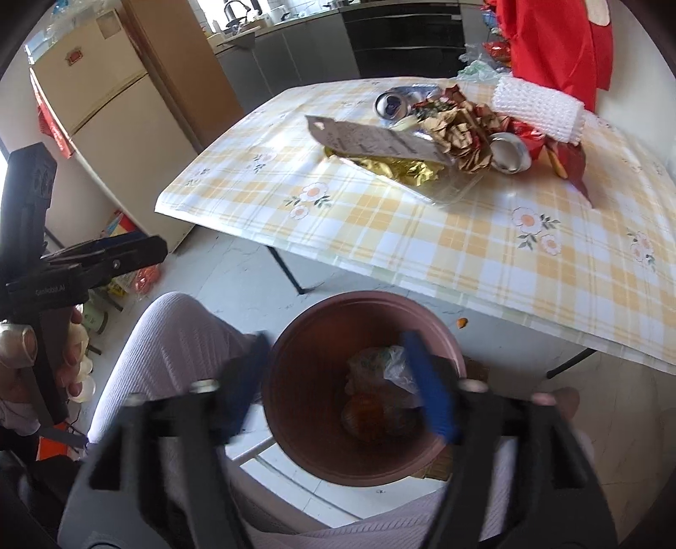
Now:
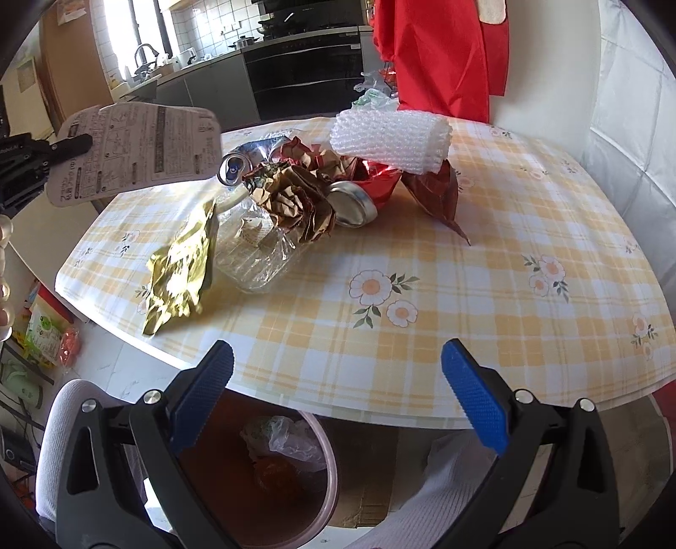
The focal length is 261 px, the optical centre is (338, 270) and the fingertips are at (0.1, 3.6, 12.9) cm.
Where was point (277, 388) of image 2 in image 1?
[460, 287]
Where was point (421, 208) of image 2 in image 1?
[555, 171]
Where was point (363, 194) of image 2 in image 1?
[524, 147]
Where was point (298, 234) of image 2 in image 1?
[461, 164]
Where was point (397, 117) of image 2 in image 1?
[551, 93]
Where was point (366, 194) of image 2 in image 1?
[526, 148]
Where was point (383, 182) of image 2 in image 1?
[530, 142]
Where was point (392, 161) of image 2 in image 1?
[545, 127]
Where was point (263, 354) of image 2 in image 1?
[446, 258]
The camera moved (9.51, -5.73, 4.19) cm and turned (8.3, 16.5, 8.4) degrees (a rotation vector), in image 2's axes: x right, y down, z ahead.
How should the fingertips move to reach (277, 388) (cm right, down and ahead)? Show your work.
In image 1: (460, 287)
Lens distortion: too large to triangulate
Estimated depth ~ 18.7 cm
Right of the camera ~ -4.8 cm
Down from the camera ~ 9.3 cm
Offset = (right, down, depth) - fingertips = (-4.8, 9.3, 18.7) - (0.1, 3.6, 12.9) = (-4.9, 5.7, 5.8) cm
Is that point where the fingertips would close? no
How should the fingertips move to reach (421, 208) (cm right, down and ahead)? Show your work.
In image 1: (555, 171)
Lens distortion: too large to triangulate
Estimated depth ~ 29.9 cm
Right of the camera ~ 10.0 cm
Down from the camera ~ -7.5 cm
Offset = (right, down, depth) - fingertips = (10.0, -7.5, 29.9) - (0.1, 3.6, 12.9) = (9.9, -11.1, 17.0) cm
Is that point where the fingertips would close? no
